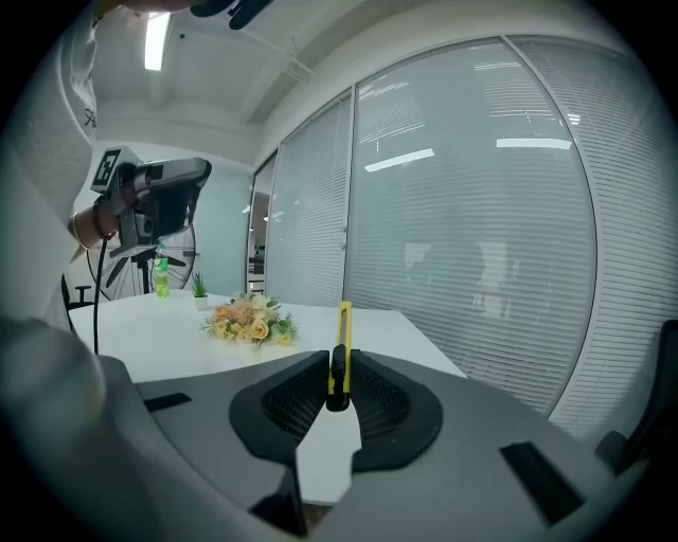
When pixel (421,271) and pixel (213,268) are compared by distance to the camera, the closer is pixel (421,271).
Measured from the camera, the farther of pixel (235,183) and pixel (306,178) is pixel (235,183).
From the lens, pixel (417,158) is about 587 mm away.
Pixel (233,215) sits 1974 mm from the camera.
The vector from pixel (233,215) to pixel (421,271) has a length of 2445 mm.
